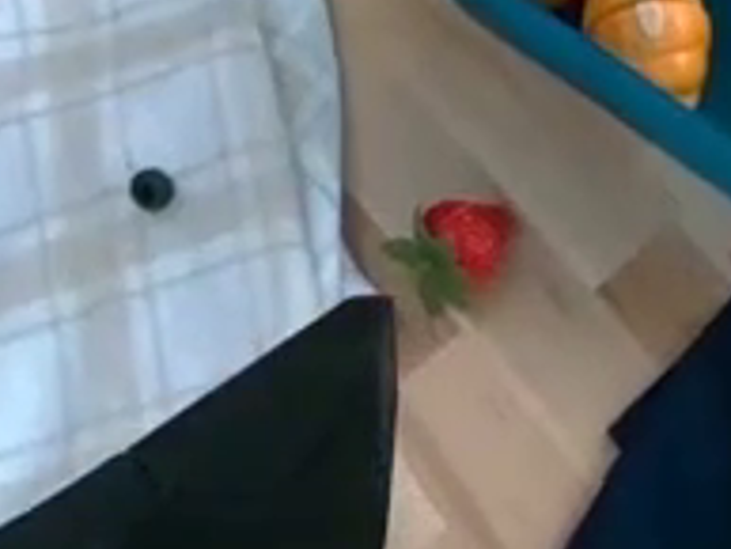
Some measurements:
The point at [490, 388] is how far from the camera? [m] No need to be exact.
0.43 m.

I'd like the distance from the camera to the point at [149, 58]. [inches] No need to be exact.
19 in.

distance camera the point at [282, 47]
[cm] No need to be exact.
47 cm.

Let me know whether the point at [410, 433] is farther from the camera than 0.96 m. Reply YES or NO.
NO.

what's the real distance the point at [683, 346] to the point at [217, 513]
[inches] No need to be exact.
14 in.

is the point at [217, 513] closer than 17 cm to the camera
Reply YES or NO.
YES.

